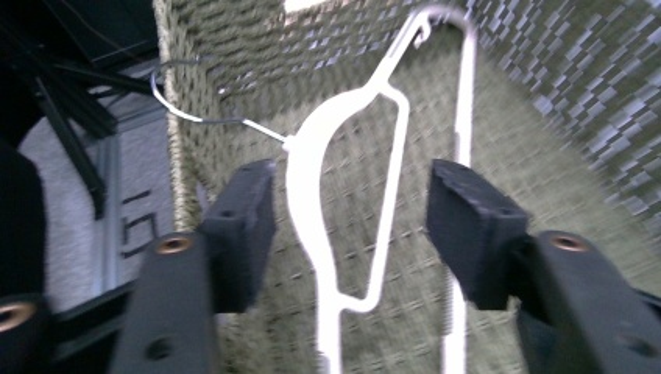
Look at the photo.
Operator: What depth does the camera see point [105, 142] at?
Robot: About 123.8 centimetres
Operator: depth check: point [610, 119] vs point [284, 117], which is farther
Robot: Point [284, 117]
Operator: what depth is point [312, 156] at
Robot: About 28.1 centimetres
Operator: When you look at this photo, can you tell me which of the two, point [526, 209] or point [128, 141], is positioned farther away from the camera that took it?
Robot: Point [128, 141]
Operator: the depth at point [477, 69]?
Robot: About 30.1 centimetres
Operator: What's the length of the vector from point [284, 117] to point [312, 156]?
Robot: About 5.2 centimetres
